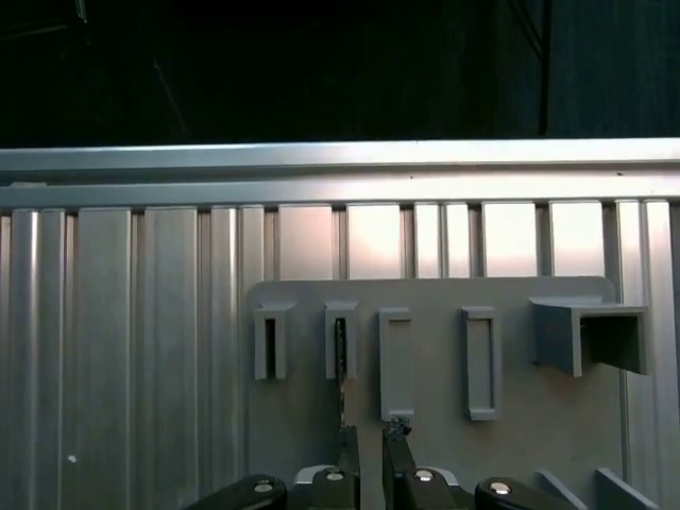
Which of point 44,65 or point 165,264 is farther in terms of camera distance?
point 44,65

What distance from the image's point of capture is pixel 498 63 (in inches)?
41.47

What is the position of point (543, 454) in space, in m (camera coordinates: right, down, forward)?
(0.115, 0.109, 0.234)

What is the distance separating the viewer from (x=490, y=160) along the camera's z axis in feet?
0.806

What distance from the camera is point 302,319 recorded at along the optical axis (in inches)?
9.30

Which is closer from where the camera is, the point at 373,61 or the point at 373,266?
the point at 373,266

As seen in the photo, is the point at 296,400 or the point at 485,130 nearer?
the point at 296,400

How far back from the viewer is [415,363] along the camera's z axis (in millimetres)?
234

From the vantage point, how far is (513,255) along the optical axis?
24.4 cm

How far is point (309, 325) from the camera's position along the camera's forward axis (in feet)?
0.774

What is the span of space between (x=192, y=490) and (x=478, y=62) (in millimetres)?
1119

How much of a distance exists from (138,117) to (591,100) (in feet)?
3.738

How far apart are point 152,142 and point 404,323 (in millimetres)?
1004

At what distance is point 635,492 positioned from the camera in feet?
0.683

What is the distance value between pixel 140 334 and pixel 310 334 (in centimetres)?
9.9

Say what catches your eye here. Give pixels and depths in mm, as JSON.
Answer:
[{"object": "ram", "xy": [341, 362], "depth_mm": 214}]

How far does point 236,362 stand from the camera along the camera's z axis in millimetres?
240

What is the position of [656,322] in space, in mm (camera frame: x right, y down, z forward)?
(186, 36, 243)
